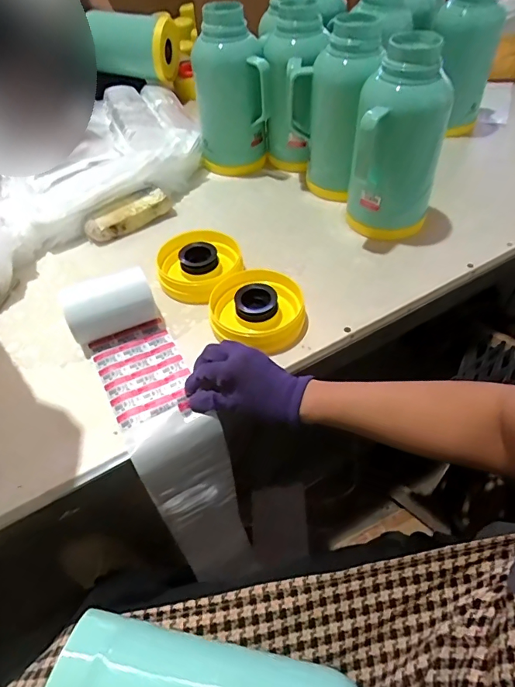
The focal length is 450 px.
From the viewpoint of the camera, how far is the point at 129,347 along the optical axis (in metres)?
0.603

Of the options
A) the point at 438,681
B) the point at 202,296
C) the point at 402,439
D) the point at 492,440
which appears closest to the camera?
the point at 438,681

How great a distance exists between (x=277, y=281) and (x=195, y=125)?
442mm

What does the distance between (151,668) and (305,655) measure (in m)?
0.132

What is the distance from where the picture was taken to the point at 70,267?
0.727m

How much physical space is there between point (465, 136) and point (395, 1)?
0.291 metres

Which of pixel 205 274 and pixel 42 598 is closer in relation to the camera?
pixel 205 274

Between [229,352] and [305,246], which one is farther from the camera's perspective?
[305,246]

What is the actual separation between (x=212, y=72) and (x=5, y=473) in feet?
2.172

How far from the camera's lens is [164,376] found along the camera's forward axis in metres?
0.573

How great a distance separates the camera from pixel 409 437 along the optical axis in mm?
468

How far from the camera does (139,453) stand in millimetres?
509

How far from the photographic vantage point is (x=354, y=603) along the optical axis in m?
0.366

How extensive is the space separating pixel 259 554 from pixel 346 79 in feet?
2.819

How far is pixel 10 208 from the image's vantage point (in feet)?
2.387

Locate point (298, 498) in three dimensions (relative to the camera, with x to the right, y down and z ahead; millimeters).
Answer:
(84, 317, 915)

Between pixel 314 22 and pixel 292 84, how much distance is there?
0.398 ft

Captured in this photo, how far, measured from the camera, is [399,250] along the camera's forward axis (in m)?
0.712

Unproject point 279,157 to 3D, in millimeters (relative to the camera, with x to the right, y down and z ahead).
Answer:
(43, -363, 871)

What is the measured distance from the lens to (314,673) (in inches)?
12.40

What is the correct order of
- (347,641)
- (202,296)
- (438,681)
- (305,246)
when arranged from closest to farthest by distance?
(438,681)
(347,641)
(202,296)
(305,246)

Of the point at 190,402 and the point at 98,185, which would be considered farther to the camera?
the point at 98,185

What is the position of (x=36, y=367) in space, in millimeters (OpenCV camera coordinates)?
(-296, 32, 597)
